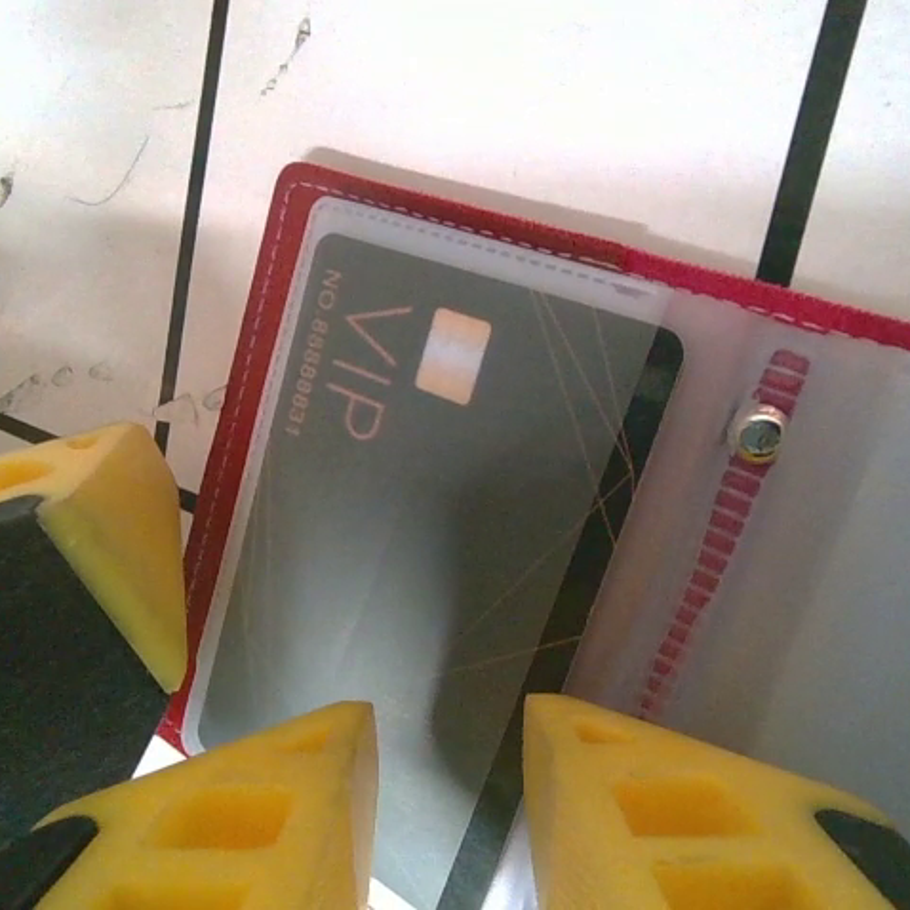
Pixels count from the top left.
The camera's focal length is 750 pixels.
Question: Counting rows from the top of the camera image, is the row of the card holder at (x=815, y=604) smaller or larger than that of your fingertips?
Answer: smaller

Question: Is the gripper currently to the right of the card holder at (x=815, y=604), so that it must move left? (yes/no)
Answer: no

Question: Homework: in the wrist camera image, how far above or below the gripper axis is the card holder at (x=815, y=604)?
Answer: up by 22 millimeters

